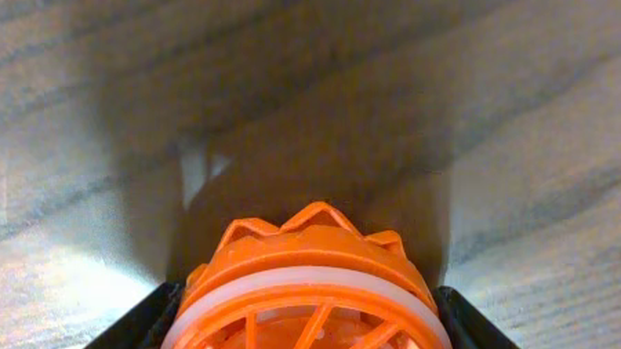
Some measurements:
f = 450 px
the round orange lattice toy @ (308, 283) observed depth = 0.07 m.
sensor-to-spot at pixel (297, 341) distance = 0.07 m.
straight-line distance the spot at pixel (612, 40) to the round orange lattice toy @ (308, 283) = 0.06 m.
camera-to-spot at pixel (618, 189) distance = 0.09 m.
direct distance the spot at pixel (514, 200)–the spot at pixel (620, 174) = 0.02 m.
